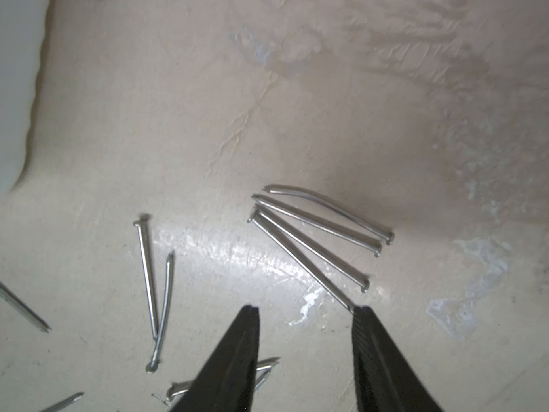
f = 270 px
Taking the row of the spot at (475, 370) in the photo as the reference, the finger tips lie above it.
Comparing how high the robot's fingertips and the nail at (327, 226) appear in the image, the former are lower.
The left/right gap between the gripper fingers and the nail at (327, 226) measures 1.1 centimetres right.
